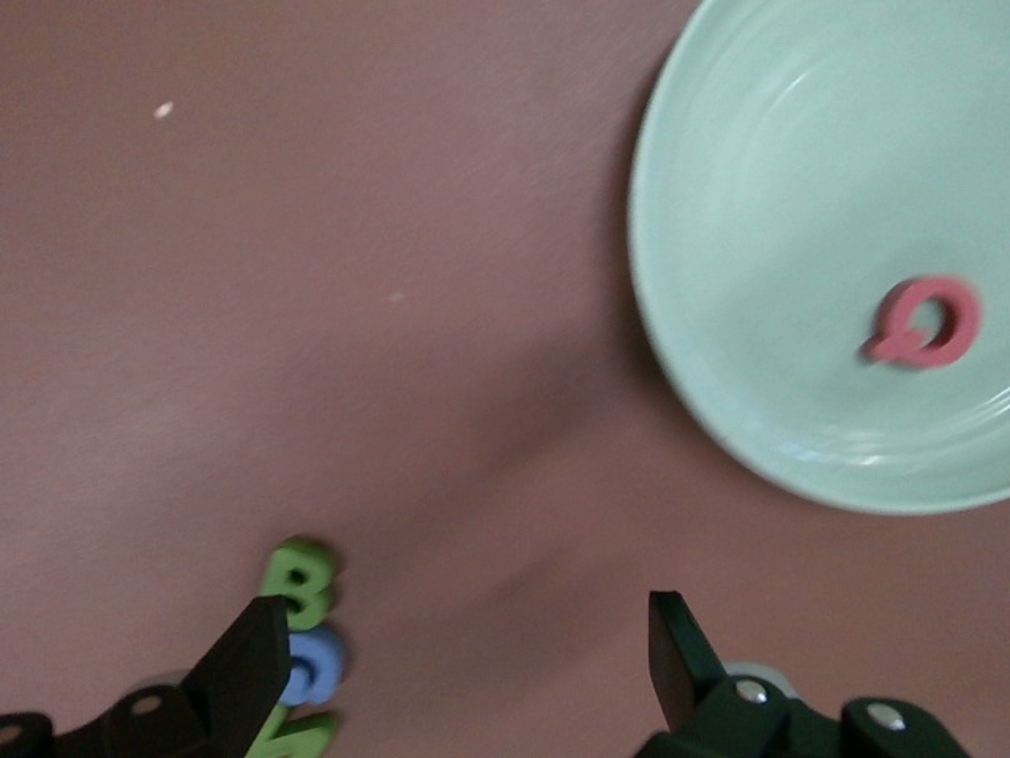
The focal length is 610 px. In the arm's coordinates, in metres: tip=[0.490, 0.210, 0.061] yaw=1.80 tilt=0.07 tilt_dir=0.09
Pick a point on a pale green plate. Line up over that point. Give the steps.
Pale green plate: pixel (822, 161)
Where the gripper would land: (479, 508)
Error right in the image ≈ 0.119 m
Error up in the image ≈ 0.123 m
Image right, in the arm's axes = (cos(yaw), sin(yaw)) = (cos(1.80), sin(1.80)) = (-0.227, 0.974)
Image up, in the arm's axes = (-sin(yaw), cos(yaw)) = (-0.974, -0.227)
Move = error right · image right + error up · image up = 0.119 · (-0.227, 0.974) + 0.123 · (-0.974, -0.227) = (-0.147, 0.088) m
New position = tip + move = (0.490, 0.210) + (-0.147, 0.088) = (0.343, 0.298) m
Distance to move = √((-0.147)² + 0.088²) = 0.171 m
Lined up before moving (within 0.02 m)? 0.171 ≥ 0.02, so no
